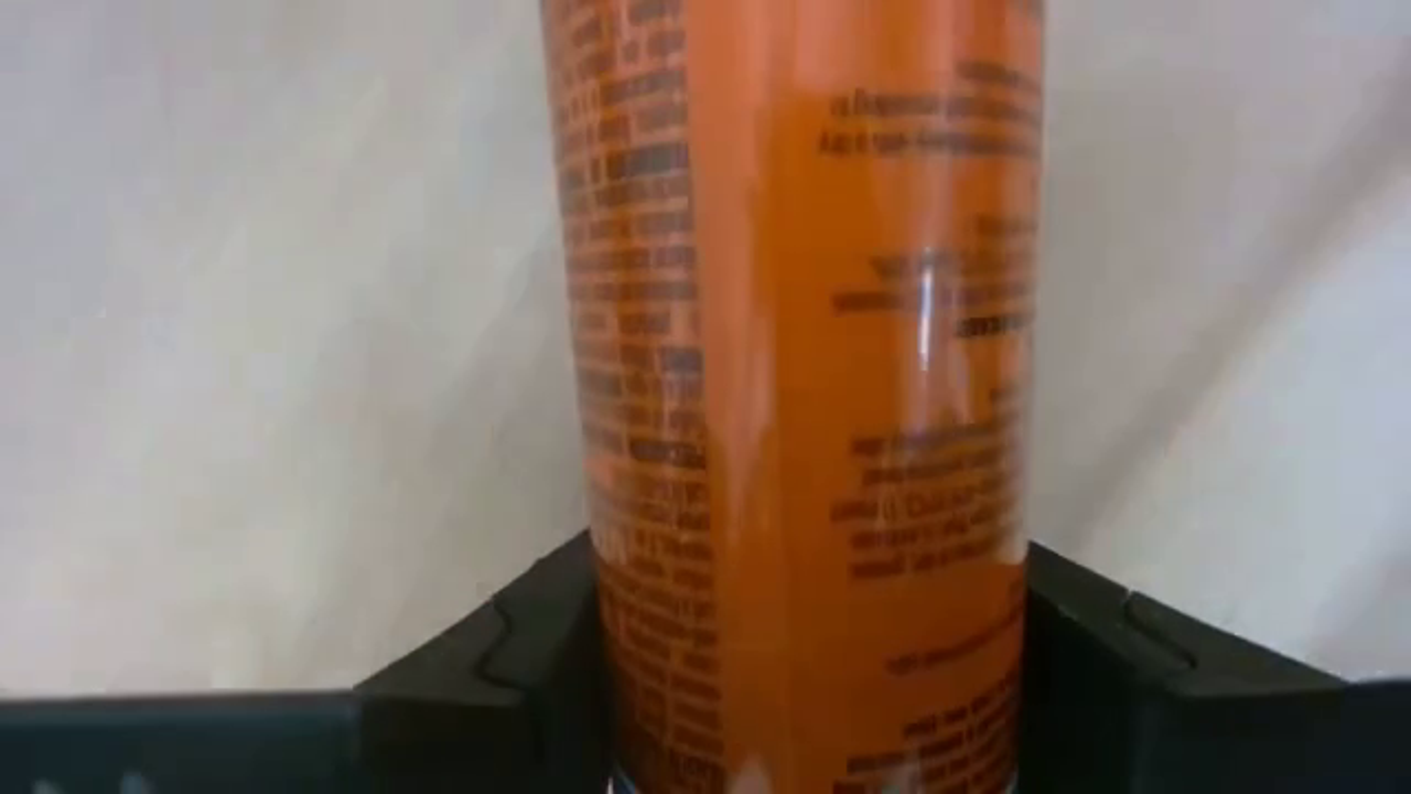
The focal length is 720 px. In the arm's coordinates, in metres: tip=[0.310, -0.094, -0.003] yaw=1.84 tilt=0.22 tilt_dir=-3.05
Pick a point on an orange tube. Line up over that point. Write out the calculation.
Orange tube: at (805, 398)
Where the gripper would land: (777, 528)
Gap right in the picture ≈ -0.003 m
Gap up in the picture ≈ 0.026 m
Picture right, in the arm's axes = (cos(yaw), sin(yaw)) = (cos(1.84), sin(1.84)) = (-0.266, 0.964)
Picture up, in the arm's axes = (-sin(yaw), cos(yaw)) = (-0.964, -0.266)
Move = gap right * picture right + gap up * picture up = -0.003 * (-0.266, 0.964) + 0.026 * (-0.964, -0.266) = (-0.024, -0.010) m
Goal = tip + move = (0.310, -0.094) + (-0.024, -0.010) = (0.286, -0.104) m
Distance to move = sqrt((-0.024)^2 + (-0.010)^2) = 0.026 m
Lined up before moving (within 0.02 m)? 0.026 >= 0.02, so no
